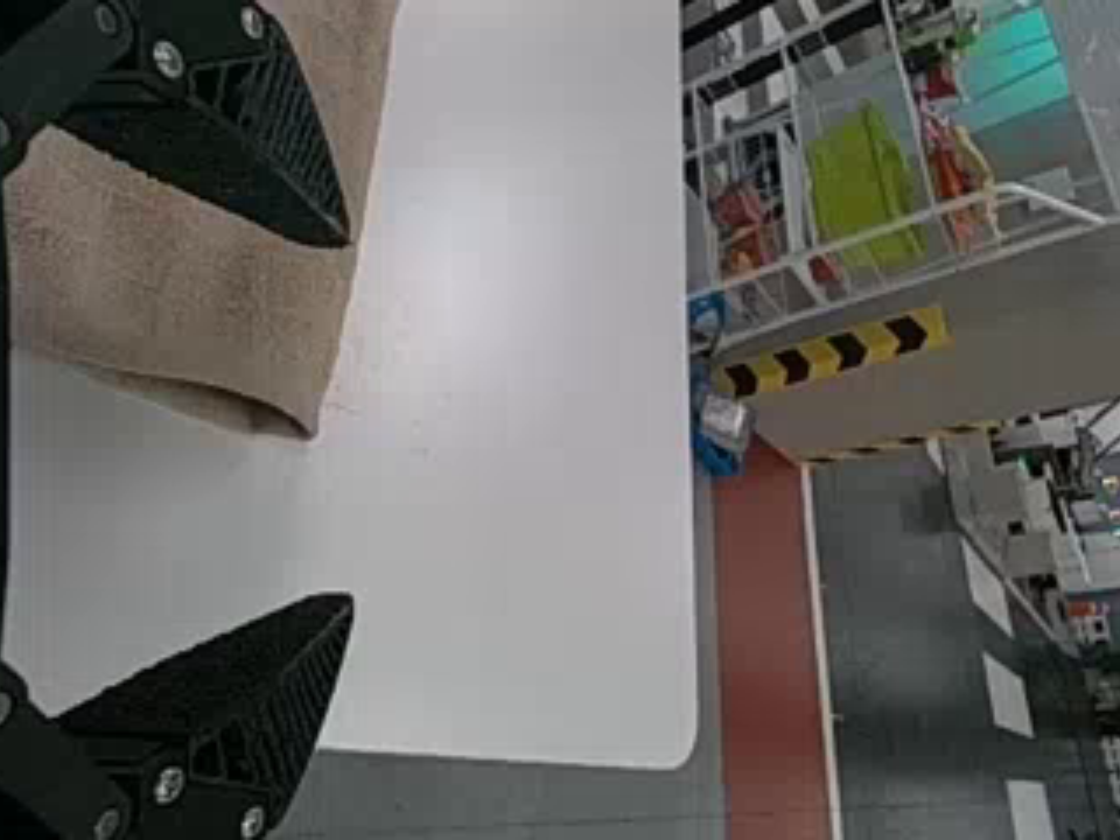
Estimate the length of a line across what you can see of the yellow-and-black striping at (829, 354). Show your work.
Real size ~ 74.5 cm
Endpoints: (722, 384), (944, 323)
Size in the image = sqrt((944 - 722)**2 + (384 - 323)**2) = 230 px
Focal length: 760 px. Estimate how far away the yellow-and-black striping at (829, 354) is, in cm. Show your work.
Depth = focal length * real size / size in the image = 760 * 74.5 / 230 = 246.2 cm
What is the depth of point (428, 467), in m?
0.37
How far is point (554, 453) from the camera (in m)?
0.46
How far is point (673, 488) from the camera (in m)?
0.58
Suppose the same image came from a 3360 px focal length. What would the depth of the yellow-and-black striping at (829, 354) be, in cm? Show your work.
Depth = focal length * real size / size in the image = 3360 * 74.5 / 230 = 1088.3 cm
